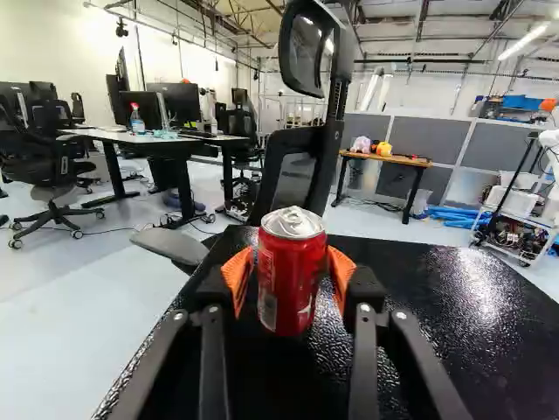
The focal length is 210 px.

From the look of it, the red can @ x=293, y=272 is one hundred fifty-seven millimetres from the camera.
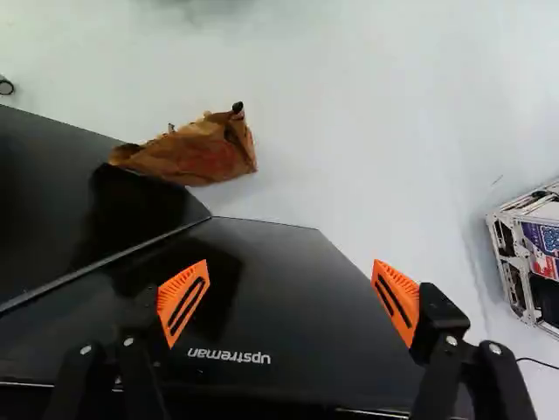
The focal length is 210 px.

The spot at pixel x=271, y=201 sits nine hundred nine millimetres from the camera.
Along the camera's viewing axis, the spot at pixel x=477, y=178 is nine hundred sixty-nine millimetres out.
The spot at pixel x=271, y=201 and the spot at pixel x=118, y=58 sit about eight hundred two millimetres from each other.
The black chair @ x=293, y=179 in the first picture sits four hundred seventy-nine millimetres from the camera.
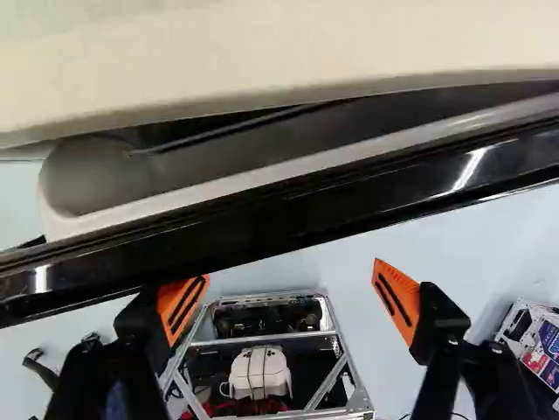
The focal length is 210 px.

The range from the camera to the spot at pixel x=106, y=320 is nine hundred seventeen millimetres.
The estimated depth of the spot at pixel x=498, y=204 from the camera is nine hundred sixty-five millimetres.
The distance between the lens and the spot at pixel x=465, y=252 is one thousand twenty-three millimetres.
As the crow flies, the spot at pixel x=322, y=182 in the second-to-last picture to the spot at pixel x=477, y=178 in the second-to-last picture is seven hundred forty-four millimetres.
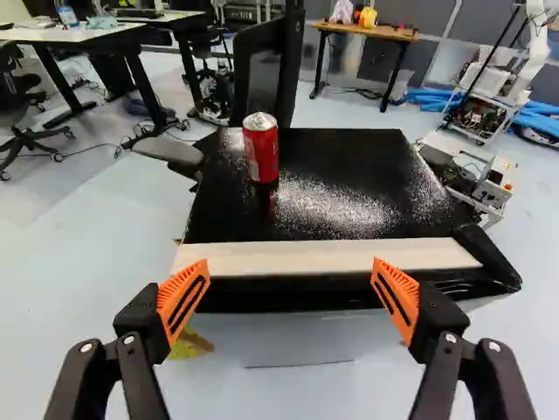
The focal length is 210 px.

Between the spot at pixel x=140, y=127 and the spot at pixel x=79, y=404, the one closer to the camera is the spot at pixel x=79, y=404.
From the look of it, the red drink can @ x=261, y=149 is three hundred thirty-one millimetres from the camera.
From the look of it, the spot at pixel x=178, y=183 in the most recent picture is one thousand five hundred forty-one millimetres from the camera.
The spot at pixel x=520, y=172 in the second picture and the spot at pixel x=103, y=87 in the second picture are one thousand eight hundred seventy-five millimetres apart.
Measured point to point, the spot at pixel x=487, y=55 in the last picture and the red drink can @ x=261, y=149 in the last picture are two thousand six hundred thirty millimetres apart.
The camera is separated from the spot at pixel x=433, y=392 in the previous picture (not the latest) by eighty-three millimetres.
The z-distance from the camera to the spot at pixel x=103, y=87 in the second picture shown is seven hundred eighty-five millimetres.
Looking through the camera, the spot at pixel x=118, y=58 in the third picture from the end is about seven hundred seventy-four millimetres away.
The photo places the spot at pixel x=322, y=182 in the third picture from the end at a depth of nine hundred thirteen millimetres.
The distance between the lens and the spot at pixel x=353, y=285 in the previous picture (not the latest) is one thousand thirty-five millimetres.
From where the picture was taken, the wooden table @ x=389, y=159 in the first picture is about two thousand two hundred seventy-one millimetres away.
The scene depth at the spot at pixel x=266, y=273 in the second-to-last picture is nine hundred ninety-one millimetres.
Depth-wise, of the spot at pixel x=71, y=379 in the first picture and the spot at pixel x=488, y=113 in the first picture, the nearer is the spot at pixel x=71, y=379 in the first picture.
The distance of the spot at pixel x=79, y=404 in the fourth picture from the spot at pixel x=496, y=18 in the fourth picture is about three thousand five hundred thirty-one millimetres.
